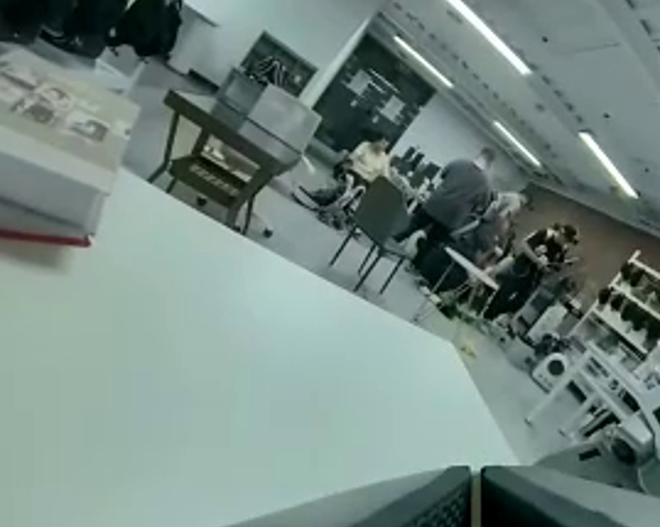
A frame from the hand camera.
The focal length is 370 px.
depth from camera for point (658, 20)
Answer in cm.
161.4 cm.
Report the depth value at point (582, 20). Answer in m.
2.313 m.
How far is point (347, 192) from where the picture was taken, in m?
3.848 m.
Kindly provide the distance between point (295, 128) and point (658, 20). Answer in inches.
104.2 in.
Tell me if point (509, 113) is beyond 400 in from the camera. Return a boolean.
False
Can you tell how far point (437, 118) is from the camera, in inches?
174.7 in.
